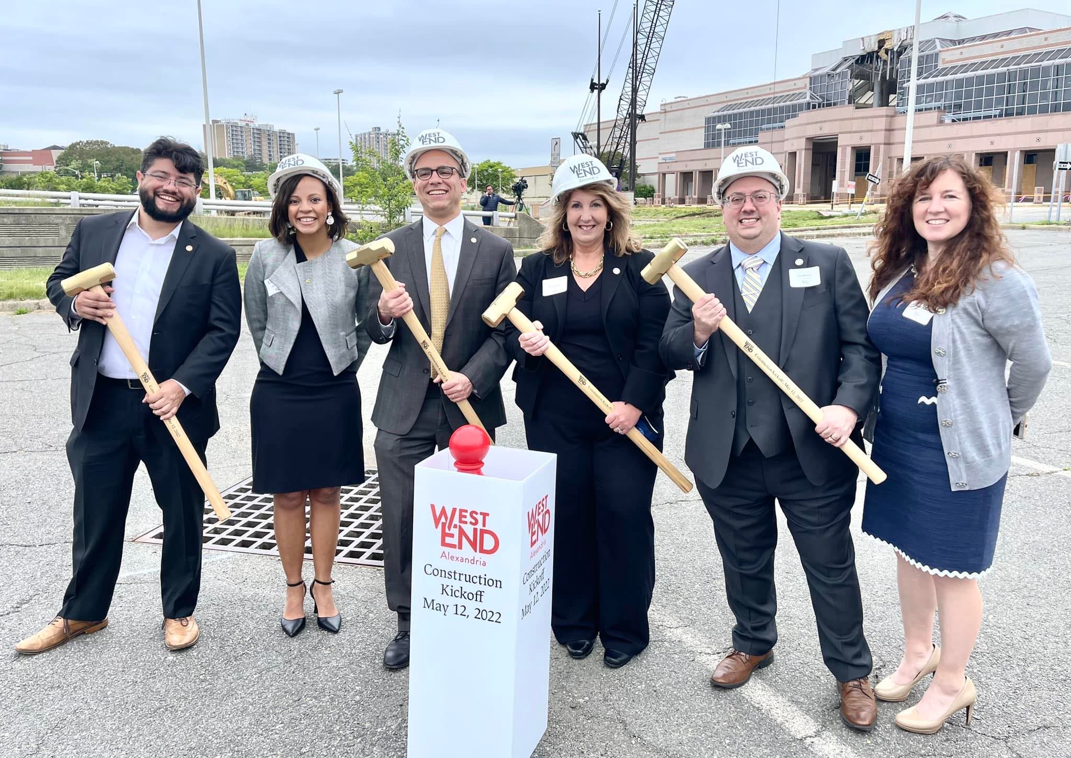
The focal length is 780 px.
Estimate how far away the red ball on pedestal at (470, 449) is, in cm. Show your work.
Edge pixels: (470, 424), (470, 473)
True size ≈ 16.1 cm
Apparent size = 473 − 424 = 49 px
Distance from the camera = focal length × true size ÷ apparent size = 780 × 16.1 ÷ 49 = 256.3 cm
